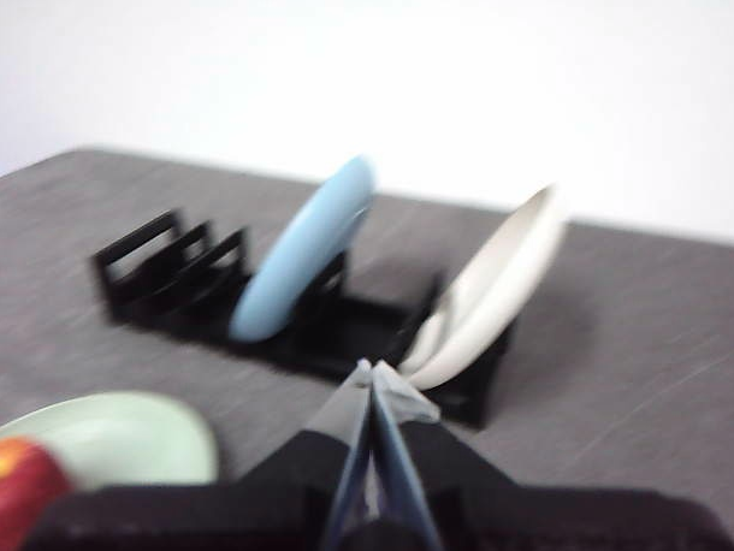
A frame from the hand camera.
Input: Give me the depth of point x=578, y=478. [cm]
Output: 39.7 cm
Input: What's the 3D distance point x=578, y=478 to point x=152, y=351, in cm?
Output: 39.1 cm
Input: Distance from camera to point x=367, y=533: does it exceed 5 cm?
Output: yep
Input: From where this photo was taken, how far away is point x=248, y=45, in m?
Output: 0.804 m
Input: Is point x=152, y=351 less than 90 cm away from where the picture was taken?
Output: yep
